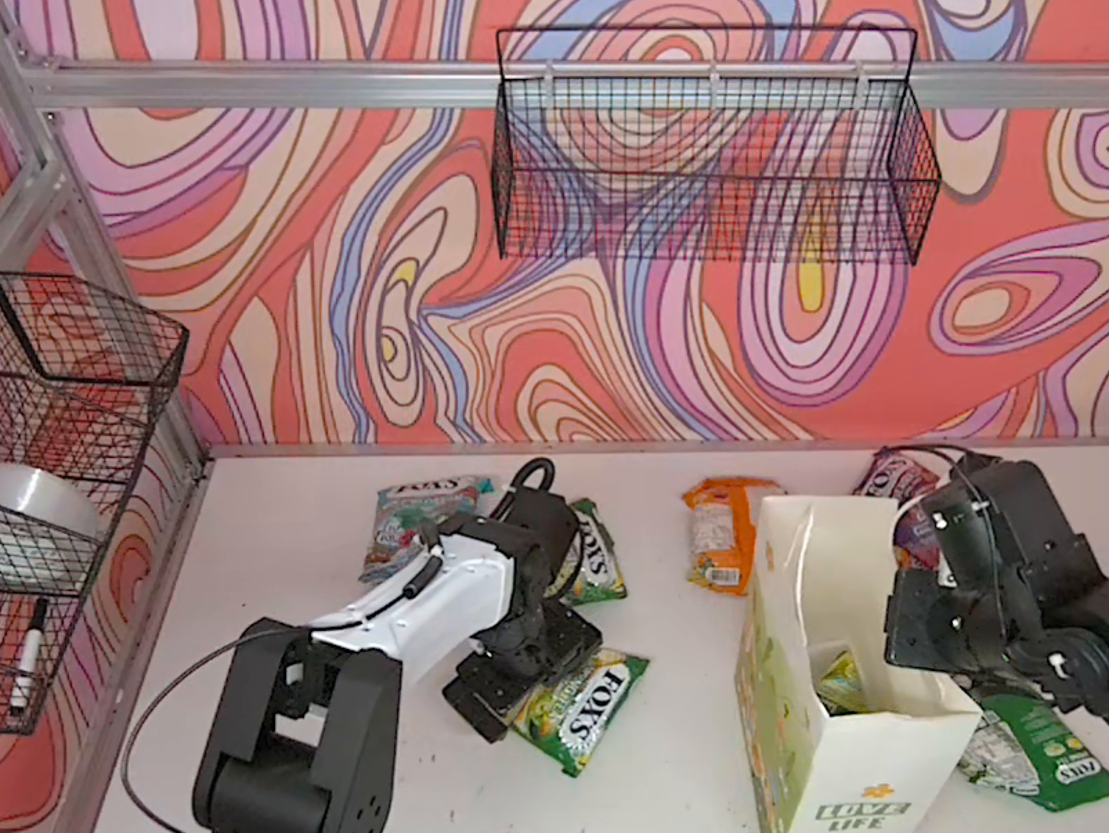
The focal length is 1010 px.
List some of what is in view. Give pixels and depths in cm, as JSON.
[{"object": "silver tape roll", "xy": [20, 504], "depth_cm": 75.4}]
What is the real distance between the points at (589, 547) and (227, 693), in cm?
58.0
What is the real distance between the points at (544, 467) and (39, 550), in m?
0.40
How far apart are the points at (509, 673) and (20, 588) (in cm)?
37.9
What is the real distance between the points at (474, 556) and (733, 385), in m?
0.60
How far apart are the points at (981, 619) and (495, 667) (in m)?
0.42
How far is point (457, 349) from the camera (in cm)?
117.6
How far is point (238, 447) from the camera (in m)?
1.27
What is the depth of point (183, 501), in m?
1.24
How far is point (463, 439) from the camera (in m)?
1.27
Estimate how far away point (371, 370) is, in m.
1.19
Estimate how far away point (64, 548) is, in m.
0.73
